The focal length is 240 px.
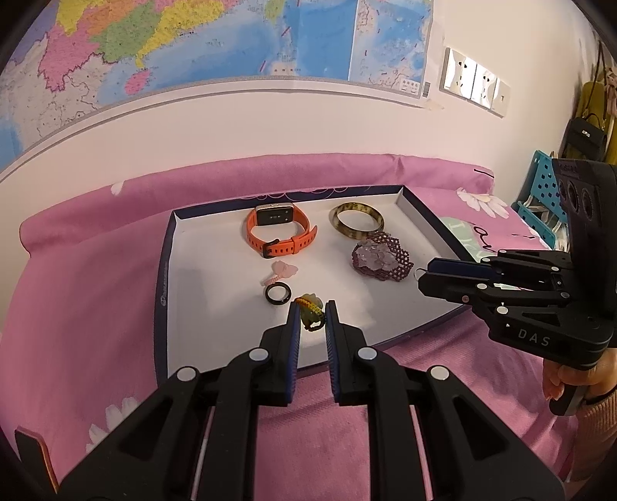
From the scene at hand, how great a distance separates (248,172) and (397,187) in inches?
7.96

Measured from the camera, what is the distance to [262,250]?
22.2 cm

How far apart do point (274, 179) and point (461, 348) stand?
0.297 meters

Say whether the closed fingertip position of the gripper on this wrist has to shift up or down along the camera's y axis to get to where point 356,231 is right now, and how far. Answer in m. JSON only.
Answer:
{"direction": "up", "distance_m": 0.053}

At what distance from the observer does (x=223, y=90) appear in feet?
0.746

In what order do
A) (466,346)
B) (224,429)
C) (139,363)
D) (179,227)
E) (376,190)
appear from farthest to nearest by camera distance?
(376,190) > (179,227) > (466,346) > (139,363) > (224,429)

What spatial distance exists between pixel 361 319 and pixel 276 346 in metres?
0.118

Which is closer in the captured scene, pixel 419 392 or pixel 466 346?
pixel 419 392

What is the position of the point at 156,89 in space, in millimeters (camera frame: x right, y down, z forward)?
(-186, -191, 192)

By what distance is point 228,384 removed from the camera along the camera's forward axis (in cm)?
6.2

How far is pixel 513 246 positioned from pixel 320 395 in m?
0.370

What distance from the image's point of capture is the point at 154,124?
0.726ft

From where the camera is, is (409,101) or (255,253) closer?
(255,253)

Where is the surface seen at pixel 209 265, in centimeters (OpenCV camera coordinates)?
(-9.7, 1.6, 21.1)

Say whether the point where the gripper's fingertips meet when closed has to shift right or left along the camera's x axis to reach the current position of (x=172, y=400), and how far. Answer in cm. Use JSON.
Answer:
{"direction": "left", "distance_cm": 4.3}

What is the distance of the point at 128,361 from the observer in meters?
0.131

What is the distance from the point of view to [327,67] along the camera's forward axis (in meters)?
0.242

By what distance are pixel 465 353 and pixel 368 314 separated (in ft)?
0.336

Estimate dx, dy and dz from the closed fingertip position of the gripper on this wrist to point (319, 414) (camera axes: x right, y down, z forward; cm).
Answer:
(0.6, 7.7, 0.0)

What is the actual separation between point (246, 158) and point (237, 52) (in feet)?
0.478

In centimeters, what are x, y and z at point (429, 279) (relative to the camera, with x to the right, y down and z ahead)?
(8.4, 2.2, 15.2)

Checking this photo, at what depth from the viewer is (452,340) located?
17.5cm

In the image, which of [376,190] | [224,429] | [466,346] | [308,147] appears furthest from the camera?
[308,147]

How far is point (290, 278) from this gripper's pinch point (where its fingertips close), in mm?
83

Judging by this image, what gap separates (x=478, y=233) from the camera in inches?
11.26

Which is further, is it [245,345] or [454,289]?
[245,345]

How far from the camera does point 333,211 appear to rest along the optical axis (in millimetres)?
280
